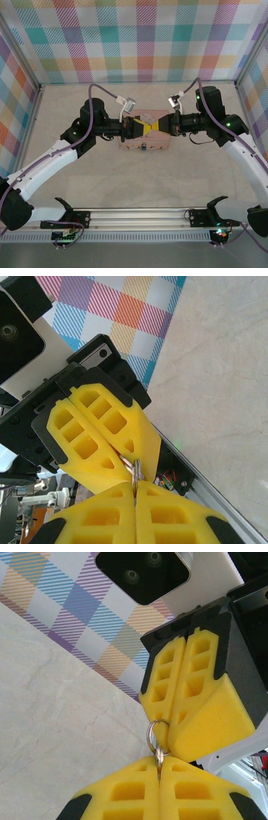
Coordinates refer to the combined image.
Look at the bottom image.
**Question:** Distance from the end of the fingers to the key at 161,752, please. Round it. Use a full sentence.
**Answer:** The key at 161,752 lies roughly 1 centimeter from the fingertips.

